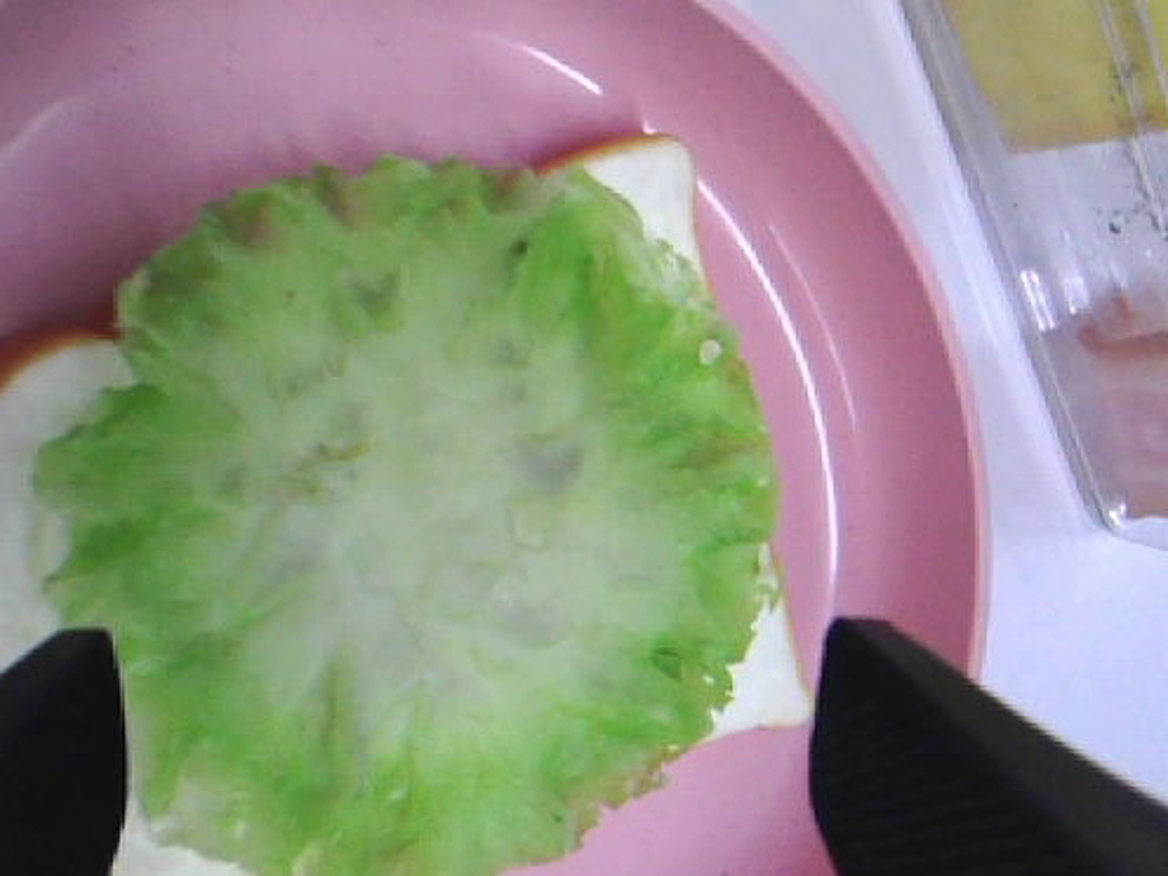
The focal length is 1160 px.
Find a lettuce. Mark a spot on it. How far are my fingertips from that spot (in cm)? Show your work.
Where the fingertips would meet: pixel (465, 705), depth ≈ 12.1 cm
Lettuce: pixel (420, 500), depth ≈ 17.6 cm
Forward = object depth − fingertip depth = 17.6 − 12.1 = 5.5 cm
Right of the fingertips ≈ -0.7 cm
Down from the fingertips ≈ -1.7 cm
Distance = √(forward² + right² + down²) = √(5.5² + (-0.7)² + (-1.7)²) = 5.8 cm
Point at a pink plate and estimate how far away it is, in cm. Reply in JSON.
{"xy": [201, 45], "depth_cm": 17.6}
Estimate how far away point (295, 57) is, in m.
0.184
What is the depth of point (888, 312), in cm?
21.1
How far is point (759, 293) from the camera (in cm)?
21.8
